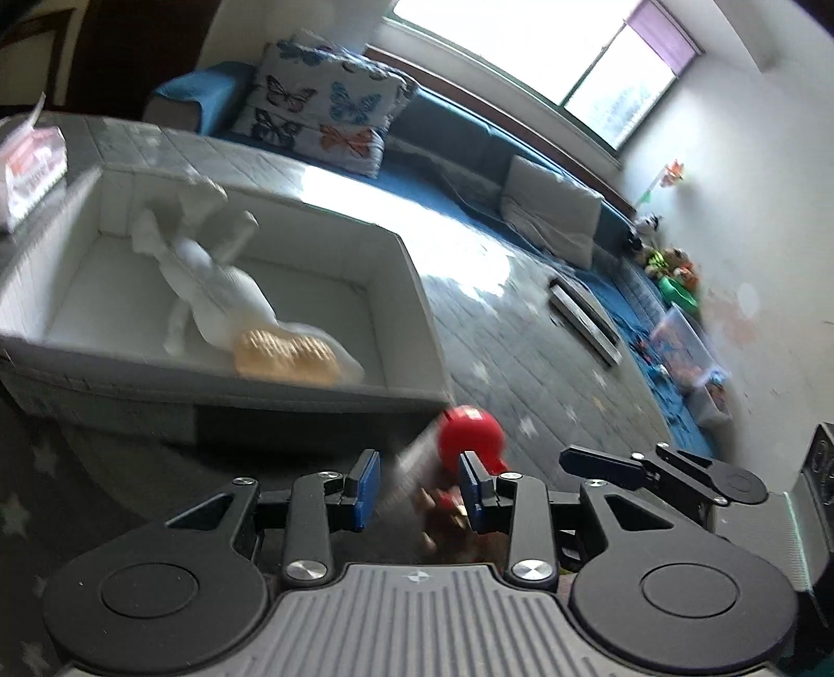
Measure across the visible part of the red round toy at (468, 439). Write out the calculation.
Physical size: about 4.8 cm
Opposite edges: (438, 438), (504, 441)
Size in pixels = sqrt((504 - 438)^2 + (441 - 438)^2) = 66 px
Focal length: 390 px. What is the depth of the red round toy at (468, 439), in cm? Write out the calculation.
Distance from the camera = focal length * physical size / size in pixels = 390 * 4.8 / 66 = 28.4 cm
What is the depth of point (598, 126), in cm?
233.0
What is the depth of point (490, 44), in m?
1.855
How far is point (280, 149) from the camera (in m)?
1.201
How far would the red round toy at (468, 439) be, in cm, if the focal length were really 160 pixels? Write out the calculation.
Distance from the camera = focal length * physical size / size in pixels = 160 * 4.8 / 66 = 11.6 cm
